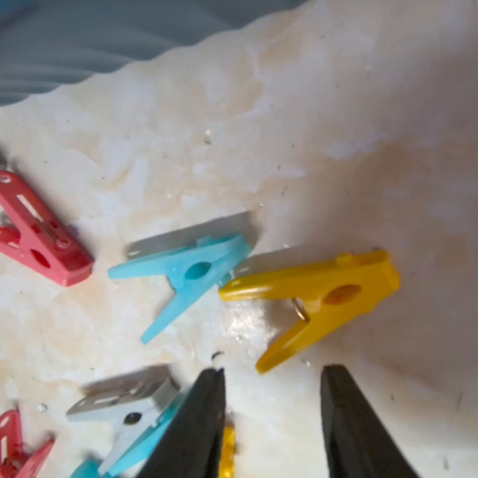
> What's the depth to the grey clothespin at (129, 405)? Tell me briefly.
12.9 cm from the camera.
> Left of the end effector or right of it, where's the grey clothespin at (129, 405)? Answer in a sentence.
I'd say left.
> Does the yellow clothespin at (341, 287) appear on the left or right relative to the tool tip? Tell me briefly.
Hmm, right.
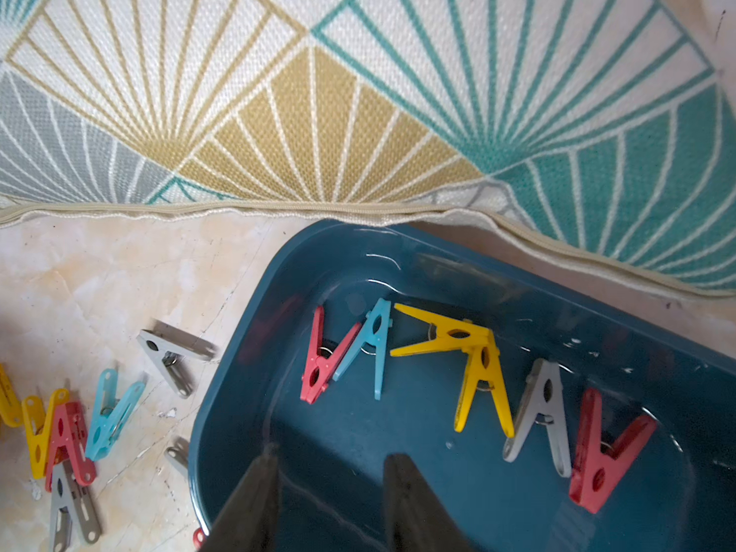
> What's the depth to the blue clothespin at (371, 336)? Tell me briefly.
20.7 cm from the camera.
> Left of the end effector or right of it, where's the blue clothespin at (371, 336)? Answer in a sentence.
I'd say right.
> Does the grey clothespin at (544, 381) appear on the left or right relative to the tool tip? Tell me briefly.
Hmm, right.
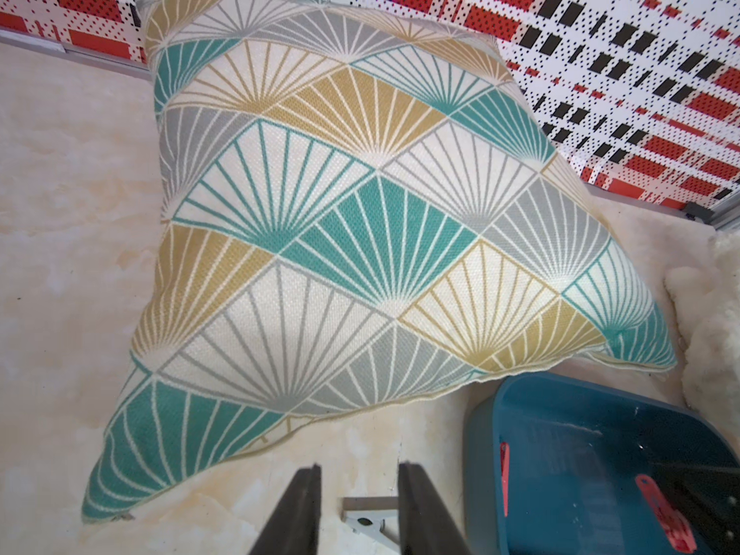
> What's the depth to the pillow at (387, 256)? Tell me briefly.
18.8 cm from the camera.
> Left of the end effector or right of it, where's the pillow? Answer in a sentence.
I'd say right.
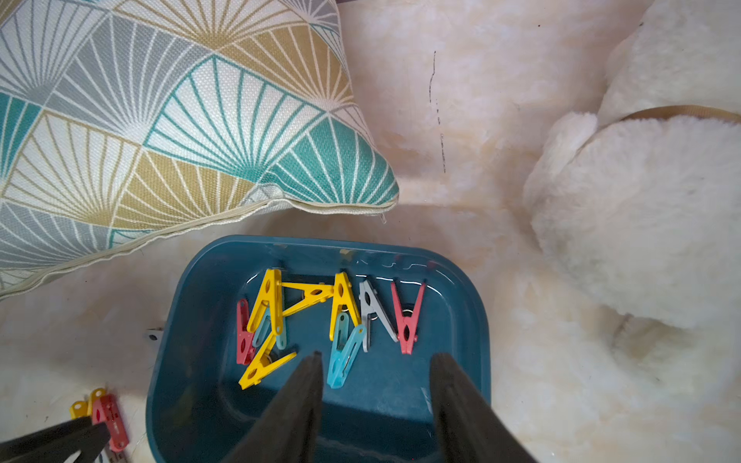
> What's the depth to the yellow clothespin at (343, 299)? Tell me briefly.
23.9 cm from the camera.
> Left of the end effector or right of it, where's the red clothespin at (245, 349)? Answer in a sentence.
I'd say left.
